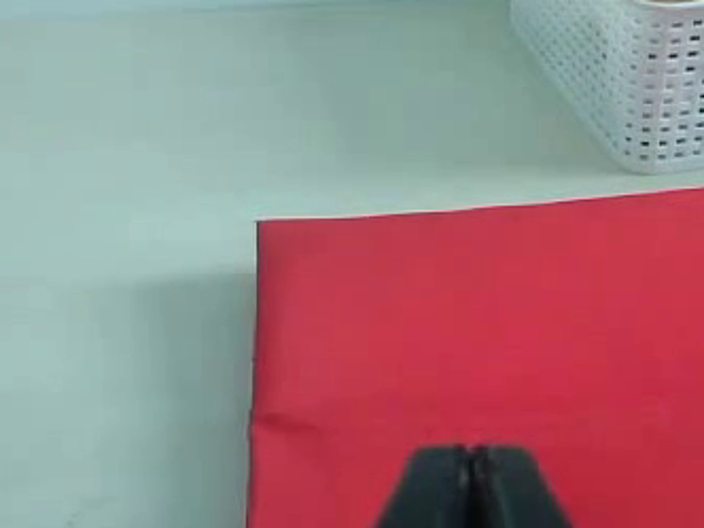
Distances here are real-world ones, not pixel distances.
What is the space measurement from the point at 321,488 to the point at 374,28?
0.372 meters

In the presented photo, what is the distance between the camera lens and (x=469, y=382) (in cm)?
36.3

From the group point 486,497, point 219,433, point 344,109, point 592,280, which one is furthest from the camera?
point 344,109

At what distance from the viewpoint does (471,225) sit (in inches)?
16.48

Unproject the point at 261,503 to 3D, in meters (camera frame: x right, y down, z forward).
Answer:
(-0.027, 0.073, 0.324)

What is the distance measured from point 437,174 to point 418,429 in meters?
0.177

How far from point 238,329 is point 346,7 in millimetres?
311

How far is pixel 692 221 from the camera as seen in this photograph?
41.6 cm

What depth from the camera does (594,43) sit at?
487 millimetres

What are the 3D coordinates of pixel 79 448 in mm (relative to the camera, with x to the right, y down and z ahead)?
(-91, 62, 369)

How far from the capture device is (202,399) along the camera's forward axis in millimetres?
383

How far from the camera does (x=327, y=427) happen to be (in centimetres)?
34.9

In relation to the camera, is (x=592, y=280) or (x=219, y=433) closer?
(x=219, y=433)

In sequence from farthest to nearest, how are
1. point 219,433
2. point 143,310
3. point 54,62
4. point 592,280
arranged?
point 54,62 → point 143,310 → point 592,280 → point 219,433

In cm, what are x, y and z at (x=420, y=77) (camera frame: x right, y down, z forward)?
(3.8, -10.4, 57.7)

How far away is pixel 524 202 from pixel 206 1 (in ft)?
0.949

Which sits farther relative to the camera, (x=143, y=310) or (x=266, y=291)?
(x=143, y=310)

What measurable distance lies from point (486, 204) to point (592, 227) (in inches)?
2.72

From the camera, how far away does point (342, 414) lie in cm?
35.3

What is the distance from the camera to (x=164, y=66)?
1.983 ft

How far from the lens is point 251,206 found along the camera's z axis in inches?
19.02

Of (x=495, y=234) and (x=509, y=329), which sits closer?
(x=509, y=329)

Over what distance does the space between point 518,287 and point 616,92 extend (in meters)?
0.135
